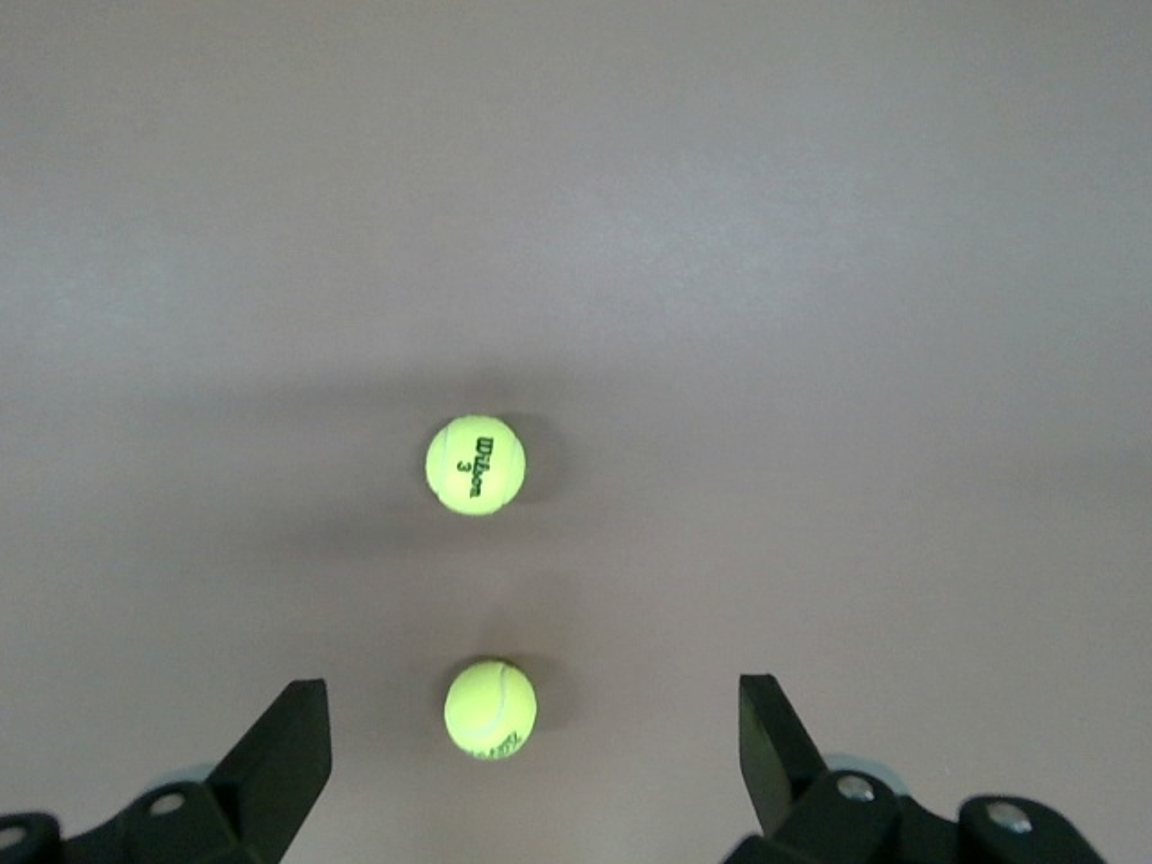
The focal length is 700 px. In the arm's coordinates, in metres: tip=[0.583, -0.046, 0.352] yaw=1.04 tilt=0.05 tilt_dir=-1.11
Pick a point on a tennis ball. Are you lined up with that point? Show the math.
Tennis ball: at (474, 467)
Spot straight below the gripper: (574, 439)
Offset right in the picture ≈ -0.064 m
Offset up in the picture ≈ -0.007 m
Picture right, in the arm's axes = (cos(yaw), sin(yaw)) = (cos(1.04), sin(1.04)) = (0.506, 0.862)
Picture up, in the arm's axes = (-sin(yaw), cos(yaw)) = (-0.862, 0.506)
Move = offset right × picture right + offset up × picture up = -0.064 × (0.506, 0.862) + (-0.007) × (-0.862, 0.506) = (-0.026, -0.059) m
Goal = tip + move = (0.583, -0.046) + (-0.026, -0.059) = (0.557, -0.105) m
Distance to move = √((-0.026)² + (-0.059)²) = 0.064 m
Lined up (within 0.02 m)? 0.064 ≥ 0.02, so no
